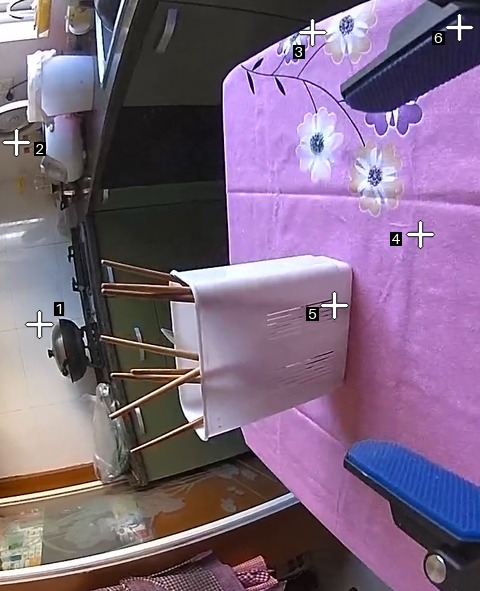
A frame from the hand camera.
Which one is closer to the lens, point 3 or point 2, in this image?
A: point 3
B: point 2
A
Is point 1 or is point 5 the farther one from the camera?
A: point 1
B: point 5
A
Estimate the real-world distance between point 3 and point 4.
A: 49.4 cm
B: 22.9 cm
B
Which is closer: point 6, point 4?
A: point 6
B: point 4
A
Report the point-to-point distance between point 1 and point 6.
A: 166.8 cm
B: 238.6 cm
B
